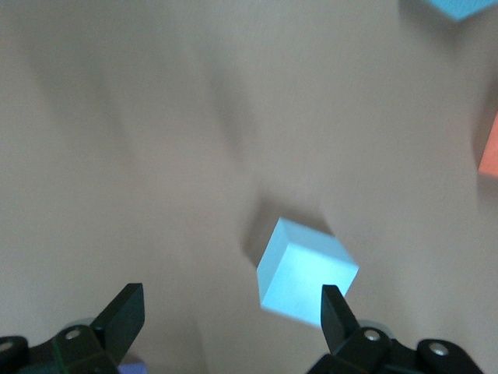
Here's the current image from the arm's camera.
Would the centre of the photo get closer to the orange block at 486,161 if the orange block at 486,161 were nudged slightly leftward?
Yes
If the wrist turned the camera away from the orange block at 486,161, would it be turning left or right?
Left
